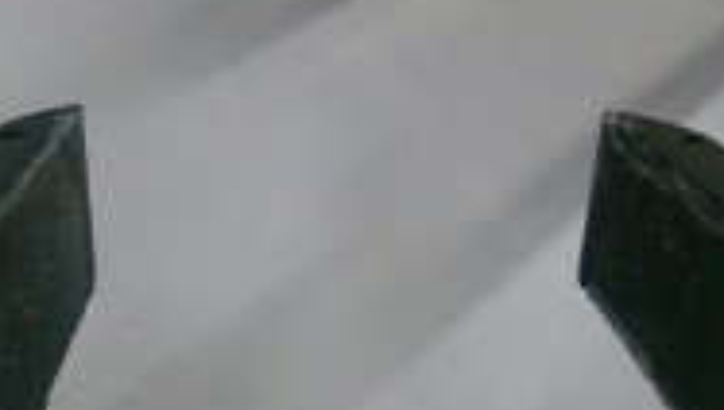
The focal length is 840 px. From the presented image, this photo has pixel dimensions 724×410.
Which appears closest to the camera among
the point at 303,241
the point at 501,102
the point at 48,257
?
the point at 48,257

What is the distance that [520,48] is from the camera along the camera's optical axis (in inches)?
7.74

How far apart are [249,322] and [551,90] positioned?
0.291 feet

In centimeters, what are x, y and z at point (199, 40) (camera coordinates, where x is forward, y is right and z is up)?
(17.9, -3.5, 3.6)

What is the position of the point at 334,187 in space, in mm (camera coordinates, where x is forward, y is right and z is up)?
(166, -6, 4)

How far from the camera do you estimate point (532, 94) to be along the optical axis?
0.189 metres

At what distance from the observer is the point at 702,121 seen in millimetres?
195

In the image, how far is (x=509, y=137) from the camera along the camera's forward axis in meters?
0.181

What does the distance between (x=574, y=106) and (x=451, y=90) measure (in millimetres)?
28

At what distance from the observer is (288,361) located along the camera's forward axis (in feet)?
0.476

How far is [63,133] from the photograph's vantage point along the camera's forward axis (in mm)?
99

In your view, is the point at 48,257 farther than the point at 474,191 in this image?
No

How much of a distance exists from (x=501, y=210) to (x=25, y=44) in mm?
104

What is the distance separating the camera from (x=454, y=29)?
0.195m

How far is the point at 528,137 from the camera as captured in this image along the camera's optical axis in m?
0.182

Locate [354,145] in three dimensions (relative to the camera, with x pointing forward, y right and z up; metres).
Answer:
(0.172, -0.002, 0.012)

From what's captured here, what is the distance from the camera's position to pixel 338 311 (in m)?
0.152

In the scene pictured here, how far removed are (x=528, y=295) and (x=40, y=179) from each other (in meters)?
0.100

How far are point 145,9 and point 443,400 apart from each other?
0.340 ft

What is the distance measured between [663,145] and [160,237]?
94 mm

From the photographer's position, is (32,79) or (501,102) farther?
(501,102)

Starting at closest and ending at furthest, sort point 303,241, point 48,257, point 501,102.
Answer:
1. point 48,257
2. point 303,241
3. point 501,102
